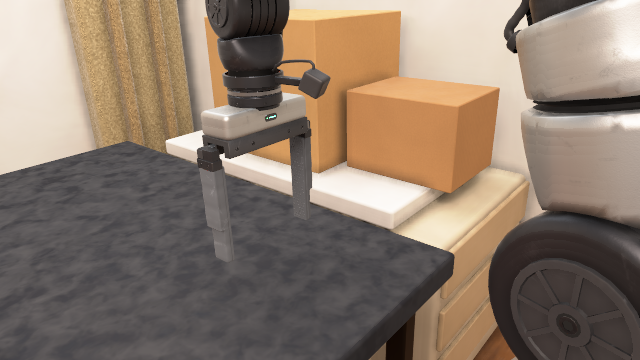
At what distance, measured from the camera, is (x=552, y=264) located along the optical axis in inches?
9.40

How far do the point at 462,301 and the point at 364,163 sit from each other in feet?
1.697

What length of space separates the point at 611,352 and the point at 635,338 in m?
0.017

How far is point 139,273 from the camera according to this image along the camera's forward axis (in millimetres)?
950

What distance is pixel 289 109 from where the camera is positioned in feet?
1.845

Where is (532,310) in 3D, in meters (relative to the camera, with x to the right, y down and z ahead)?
(0.117, 0.072, 0.258)

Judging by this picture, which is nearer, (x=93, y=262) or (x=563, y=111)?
(x=563, y=111)

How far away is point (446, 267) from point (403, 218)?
36.2 cm

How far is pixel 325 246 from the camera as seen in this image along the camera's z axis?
3.375ft

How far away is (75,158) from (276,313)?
1.152 m

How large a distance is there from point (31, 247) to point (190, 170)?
52.2cm

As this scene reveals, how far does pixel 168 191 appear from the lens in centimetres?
133.4

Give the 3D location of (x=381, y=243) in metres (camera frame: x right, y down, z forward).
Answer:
(0.136, 0.140, 1.034)

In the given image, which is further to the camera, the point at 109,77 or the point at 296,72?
the point at 109,77

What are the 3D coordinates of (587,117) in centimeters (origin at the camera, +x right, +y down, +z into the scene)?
(12.3, -2.9, 21.6)

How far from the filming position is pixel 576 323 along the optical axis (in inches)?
9.23

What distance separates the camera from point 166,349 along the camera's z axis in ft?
2.450

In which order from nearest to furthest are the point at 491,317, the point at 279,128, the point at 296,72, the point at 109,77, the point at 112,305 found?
the point at 279,128, the point at 112,305, the point at 296,72, the point at 491,317, the point at 109,77

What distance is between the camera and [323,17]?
4.662ft

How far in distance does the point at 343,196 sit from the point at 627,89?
116.9cm

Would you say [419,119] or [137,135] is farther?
[137,135]

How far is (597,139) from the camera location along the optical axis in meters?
0.215

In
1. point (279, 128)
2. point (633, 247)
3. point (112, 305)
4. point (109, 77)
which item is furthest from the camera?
point (109, 77)
